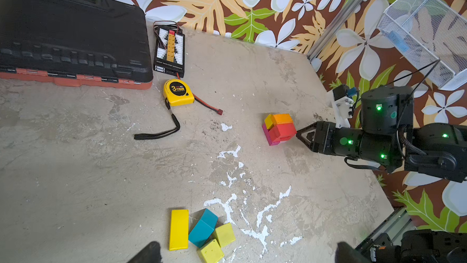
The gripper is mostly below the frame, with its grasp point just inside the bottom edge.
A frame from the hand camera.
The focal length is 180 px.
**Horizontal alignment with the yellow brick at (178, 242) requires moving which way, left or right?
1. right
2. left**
2

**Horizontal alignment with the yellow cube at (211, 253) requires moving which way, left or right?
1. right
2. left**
2

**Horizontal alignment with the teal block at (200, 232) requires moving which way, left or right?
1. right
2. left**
2

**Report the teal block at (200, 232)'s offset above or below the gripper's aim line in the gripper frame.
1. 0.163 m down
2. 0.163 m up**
1

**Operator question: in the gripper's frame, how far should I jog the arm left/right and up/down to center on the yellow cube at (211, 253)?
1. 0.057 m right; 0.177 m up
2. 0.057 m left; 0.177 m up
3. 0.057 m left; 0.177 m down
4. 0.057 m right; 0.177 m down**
3

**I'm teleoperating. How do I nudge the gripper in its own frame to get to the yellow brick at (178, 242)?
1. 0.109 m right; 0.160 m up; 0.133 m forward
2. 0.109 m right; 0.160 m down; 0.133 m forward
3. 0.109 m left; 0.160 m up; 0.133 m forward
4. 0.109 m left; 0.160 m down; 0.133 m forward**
4

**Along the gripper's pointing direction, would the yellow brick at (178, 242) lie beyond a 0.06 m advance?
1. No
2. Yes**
2

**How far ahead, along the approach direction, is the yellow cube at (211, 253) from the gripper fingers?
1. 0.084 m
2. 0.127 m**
2

